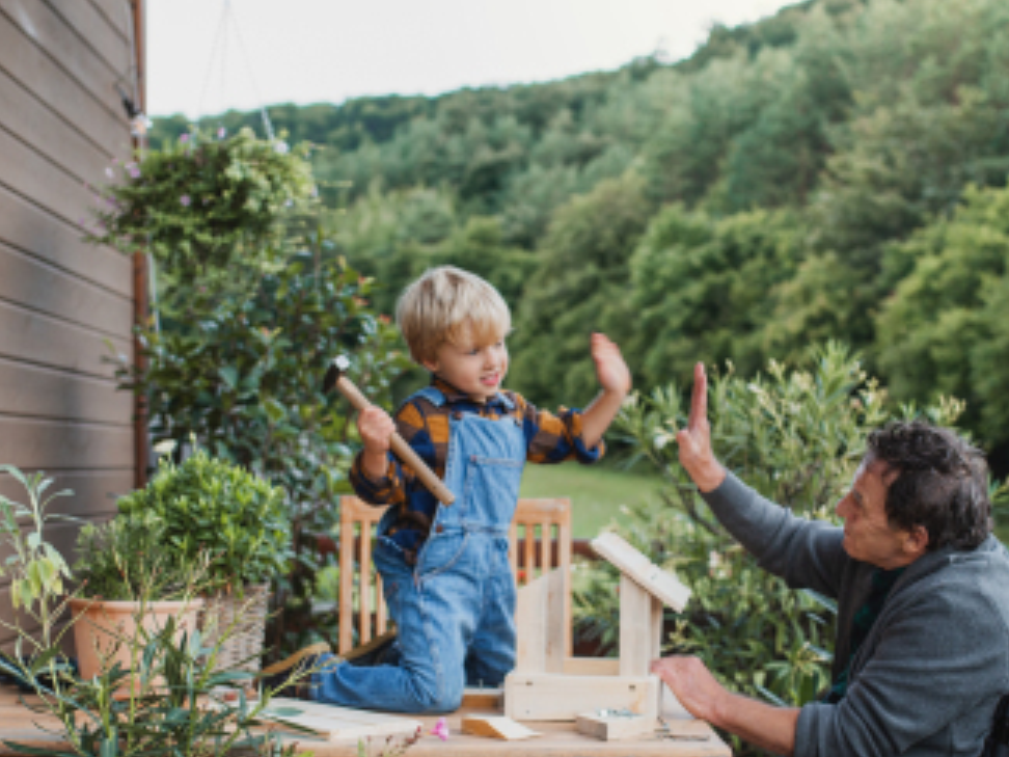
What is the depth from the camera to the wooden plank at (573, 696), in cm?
212.7
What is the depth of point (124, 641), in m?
2.016
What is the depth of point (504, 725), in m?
2.051
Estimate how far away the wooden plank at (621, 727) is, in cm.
204.1
